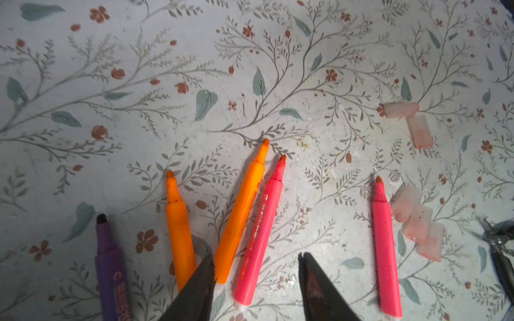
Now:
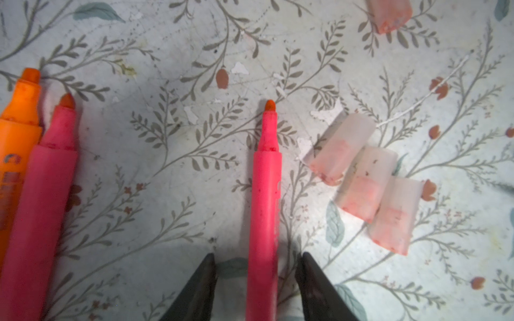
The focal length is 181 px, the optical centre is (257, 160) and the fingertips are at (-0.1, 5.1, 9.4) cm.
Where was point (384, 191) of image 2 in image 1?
[428, 227]
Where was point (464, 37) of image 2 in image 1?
[450, 156]
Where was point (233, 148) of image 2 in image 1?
[353, 194]
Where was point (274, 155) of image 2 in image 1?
[387, 204]
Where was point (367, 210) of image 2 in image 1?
[422, 236]
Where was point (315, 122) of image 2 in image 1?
[390, 187]
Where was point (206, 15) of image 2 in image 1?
[341, 124]
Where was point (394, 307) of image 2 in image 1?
[431, 295]
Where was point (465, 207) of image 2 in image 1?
[458, 242]
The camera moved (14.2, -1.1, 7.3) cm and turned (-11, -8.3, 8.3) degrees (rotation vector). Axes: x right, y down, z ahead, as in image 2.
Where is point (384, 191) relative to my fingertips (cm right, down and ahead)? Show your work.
Same point in image 1: (428, 227)
Lens distortion: small
Corrected for the turn = (428, 227) rotated by (11, 8.3, -8.3) degrees = (483, 168)
Parallax in x = 483 - 384 = 99 px
Pixels from centre = 483 - 257 = 226 px
Depth = (focal length * move right - pixels from centre * move ahead) / parallax = (181 * 14.2 - 226 * 7.3) / 99 = (2570.2 - 1649.8) / 99 = 920.4 / 99 = 9.3 cm
Right of the camera = (x - centre x) * depth / focal length = (384 - 257) * 9.3 / 181 = 6.5 cm
Down from the camera = (y - centre y) * depth / focal length = (191 - 160) * 9.3 / 181 = 1.6 cm
From the fingertips = (right, down, depth) - fingertips = (6.5, 1.6, 9.3) - (-0.1, 5.1, 9.4) = (6.6, -3.5, -0.1) cm
If I closed now, would that point be between the fingertips? no
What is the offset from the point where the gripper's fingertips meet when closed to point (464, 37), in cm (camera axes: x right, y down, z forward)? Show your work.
Same point in image 1: (450, 156)
Lens distortion: small
Corrected for the turn = (450, 156) rotated by (11, 8.3, -8.3) degrees = (522, 79)
Parallax in x = 522 - 464 = 58 px
Pixels from centre = 522 - 257 = 265 px
Depth = (focal length * move right - pixels from centre * move ahead) / parallax = (181 * 14.2 - 265 * 7.3) / 58 = (2570.2 - 1934.5) / 58 = 635.7 / 58 = 11.0 cm
Right of the camera ~ 12.6 cm
Down from the camera ~ -7.0 cm
From the fingertips = (right, down, depth) - fingertips = (12.6, -7.0, 11.0) - (-0.1, 5.1, 9.4) = (12.7, -12.1, 1.6) cm
If I closed now, would that point be between the fingertips? no
